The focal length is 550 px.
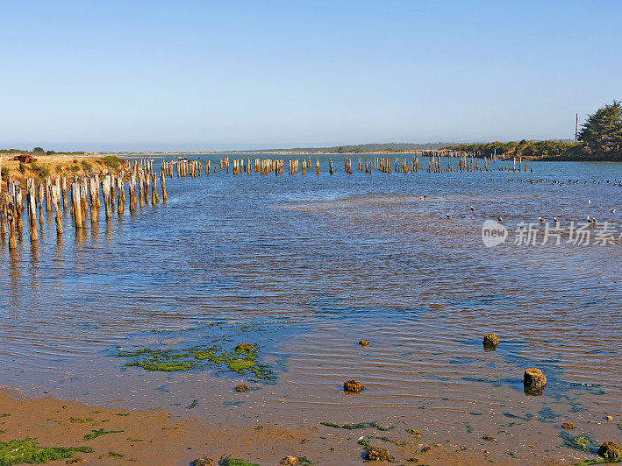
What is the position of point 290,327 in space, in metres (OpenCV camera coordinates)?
(-0.37, 1.74, 10.14)

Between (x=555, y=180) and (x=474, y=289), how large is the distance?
51851 millimetres

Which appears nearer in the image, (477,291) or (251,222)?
(477,291)

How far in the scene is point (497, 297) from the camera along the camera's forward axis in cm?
1217

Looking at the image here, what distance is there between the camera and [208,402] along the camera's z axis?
6.97m

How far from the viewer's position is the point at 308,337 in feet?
31.1

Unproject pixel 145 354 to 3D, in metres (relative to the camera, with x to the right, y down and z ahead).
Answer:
(-2.63, 1.93, 8.80)

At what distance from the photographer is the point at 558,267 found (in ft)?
50.0

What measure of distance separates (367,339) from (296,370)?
1.83 m

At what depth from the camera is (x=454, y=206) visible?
114 feet

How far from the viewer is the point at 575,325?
33.0 feet

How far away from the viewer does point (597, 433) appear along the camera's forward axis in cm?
602

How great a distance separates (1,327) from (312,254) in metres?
9.67

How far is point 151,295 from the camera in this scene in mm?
12734

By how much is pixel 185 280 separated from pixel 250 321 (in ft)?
14.2

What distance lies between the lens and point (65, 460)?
219 inches

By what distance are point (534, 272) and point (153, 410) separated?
11.3 m

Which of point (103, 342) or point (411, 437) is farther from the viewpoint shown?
point (103, 342)

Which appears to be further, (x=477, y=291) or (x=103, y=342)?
(x=477, y=291)

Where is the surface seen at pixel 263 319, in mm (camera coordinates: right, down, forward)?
(-921, 1683, 10747)

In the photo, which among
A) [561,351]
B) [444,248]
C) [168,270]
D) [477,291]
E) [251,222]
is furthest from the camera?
[251,222]

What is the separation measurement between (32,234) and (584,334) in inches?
734

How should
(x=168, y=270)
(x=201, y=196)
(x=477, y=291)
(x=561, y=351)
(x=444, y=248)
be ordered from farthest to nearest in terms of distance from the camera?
(x=201, y=196)
(x=444, y=248)
(x=168, y=270)
(x=477, y=291)
(x=561, y=351)
